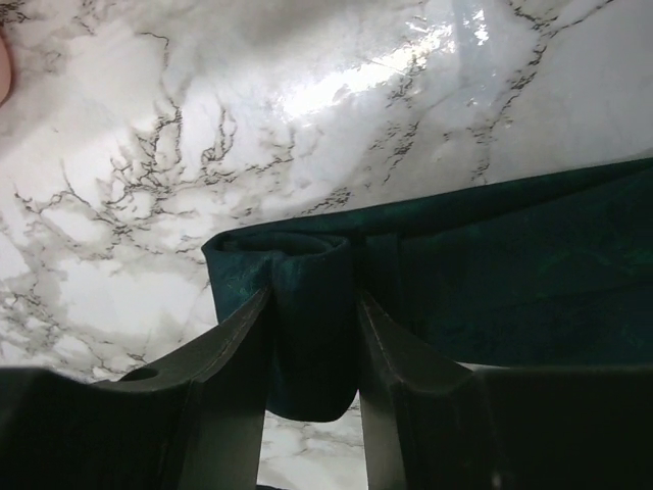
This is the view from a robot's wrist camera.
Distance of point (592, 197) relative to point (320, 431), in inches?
Roughly 6.7 in.
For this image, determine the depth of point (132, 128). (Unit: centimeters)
18.4 cm from the camera.
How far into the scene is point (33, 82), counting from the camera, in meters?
0.199 m from the camera.
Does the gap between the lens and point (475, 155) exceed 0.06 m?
yes
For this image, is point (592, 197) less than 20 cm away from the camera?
yes
